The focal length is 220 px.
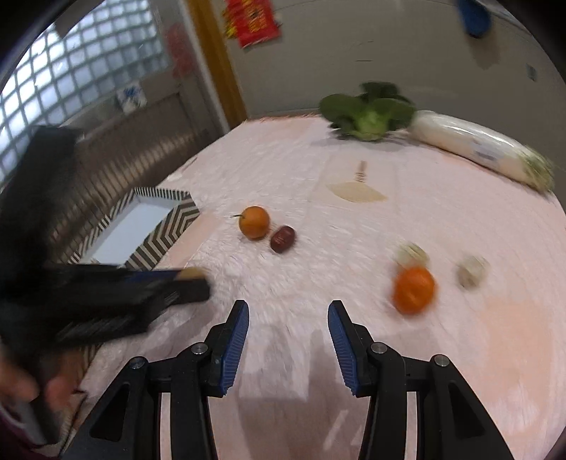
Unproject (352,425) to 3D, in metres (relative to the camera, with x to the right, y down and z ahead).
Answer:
(0.043, 0.109, 0.100)

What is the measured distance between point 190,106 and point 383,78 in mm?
611

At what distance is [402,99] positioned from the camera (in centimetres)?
26.8

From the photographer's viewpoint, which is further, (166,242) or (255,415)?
(166,242)

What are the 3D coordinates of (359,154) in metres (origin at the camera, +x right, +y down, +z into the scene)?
(0.120, -0.155, 0.311)

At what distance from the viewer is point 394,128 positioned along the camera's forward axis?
12.68 inches

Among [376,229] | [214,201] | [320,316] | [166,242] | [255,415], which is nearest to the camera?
[255,415]

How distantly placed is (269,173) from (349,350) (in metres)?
0.29

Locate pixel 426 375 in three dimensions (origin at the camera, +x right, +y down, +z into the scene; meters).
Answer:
(0.055, 0.048, 0.061)

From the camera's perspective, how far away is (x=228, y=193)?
1.006 ft

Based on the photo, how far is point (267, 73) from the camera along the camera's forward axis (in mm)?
565

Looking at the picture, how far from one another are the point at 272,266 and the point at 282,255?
15 mm

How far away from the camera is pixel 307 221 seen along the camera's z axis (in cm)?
23.1

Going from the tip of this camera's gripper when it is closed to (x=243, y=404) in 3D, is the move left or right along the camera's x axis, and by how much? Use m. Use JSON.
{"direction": "left", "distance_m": 0.029}

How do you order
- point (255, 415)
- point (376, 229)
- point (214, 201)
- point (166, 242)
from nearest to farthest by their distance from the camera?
1. point (255, 415)
2. point (376, 229)
3. point (166, 242)
4. point (214, 201)

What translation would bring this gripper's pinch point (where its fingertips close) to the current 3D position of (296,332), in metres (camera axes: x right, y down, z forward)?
(0.008, 0.024, 0.024)

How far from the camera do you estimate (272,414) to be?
0.12 meters

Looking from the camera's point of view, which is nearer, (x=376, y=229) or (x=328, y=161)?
(x=376, y=229)

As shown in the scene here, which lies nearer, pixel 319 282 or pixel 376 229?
pixel 319 282

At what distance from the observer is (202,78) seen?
1.756 ft

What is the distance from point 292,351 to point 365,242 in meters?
0.12

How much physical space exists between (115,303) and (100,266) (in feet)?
0.29

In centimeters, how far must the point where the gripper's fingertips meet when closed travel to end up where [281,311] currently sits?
4.1

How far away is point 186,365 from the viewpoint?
0.07 meters

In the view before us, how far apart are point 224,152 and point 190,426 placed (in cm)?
50.2

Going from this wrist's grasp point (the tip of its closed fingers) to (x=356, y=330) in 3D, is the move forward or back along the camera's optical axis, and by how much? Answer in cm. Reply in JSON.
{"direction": "back", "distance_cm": 3.9}

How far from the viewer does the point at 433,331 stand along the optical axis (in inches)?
4.92
